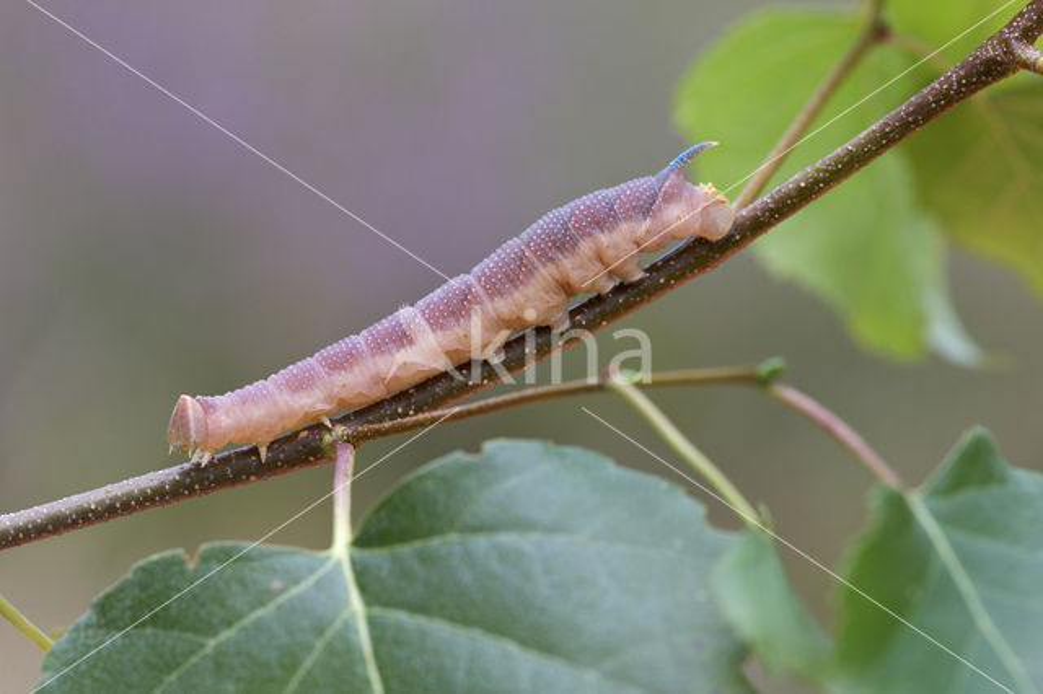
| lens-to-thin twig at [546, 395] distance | 5.0 in. |
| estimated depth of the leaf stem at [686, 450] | 4.9 in. |
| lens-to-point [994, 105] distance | 7.1 in. |
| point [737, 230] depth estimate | 5.3 in. |
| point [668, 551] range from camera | 4.6 in. |
